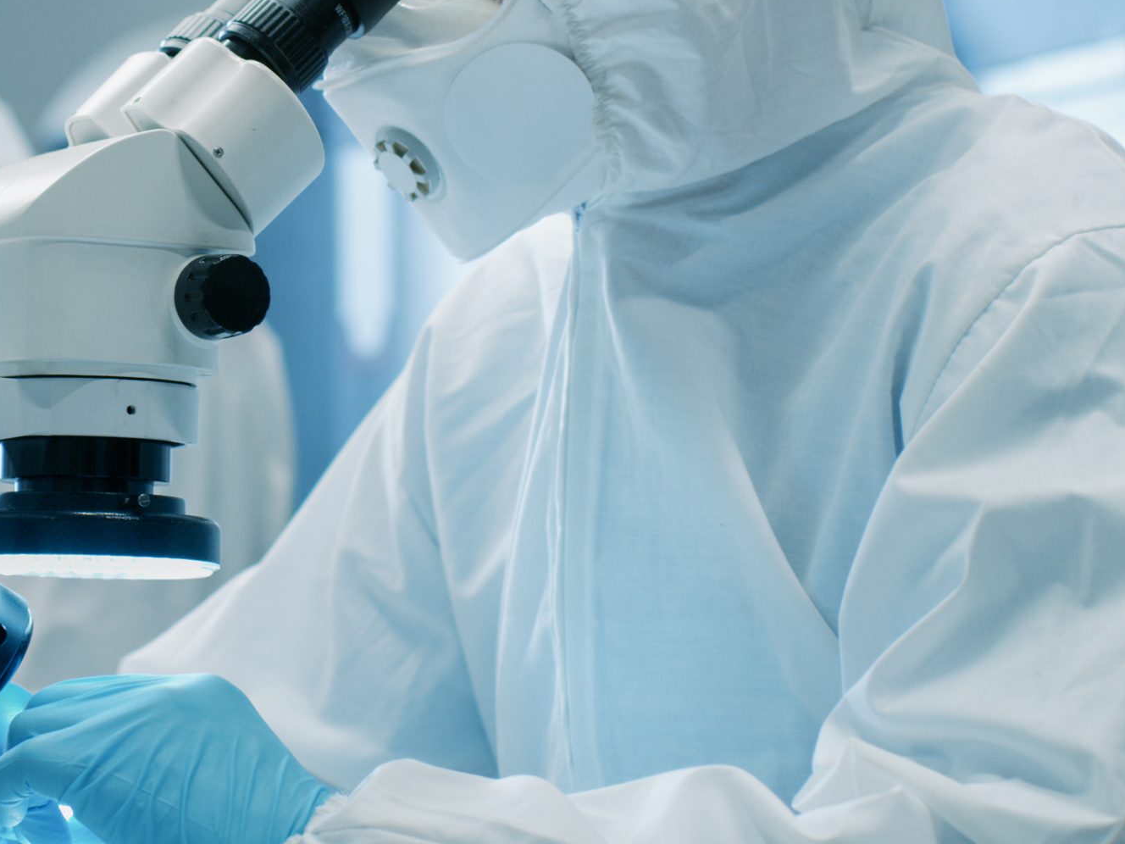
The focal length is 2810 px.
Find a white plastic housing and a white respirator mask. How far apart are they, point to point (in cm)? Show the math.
White plastic housing: at (85, 261), depth ≈ 104.5 cm
White respirator mask: at (473, 107), depth ≈ 118.4 cm
Difference across the image ≈ 16.9 cm
Depth difference = 118.4 − 104.5 = 13.9 cm
Total distance = √(difference across the image² + depth difference²) = √(16.9² + 13.9²) = 21.9 cm
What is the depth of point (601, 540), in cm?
122.7
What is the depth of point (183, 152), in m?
1.060
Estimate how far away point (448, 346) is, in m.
1.377
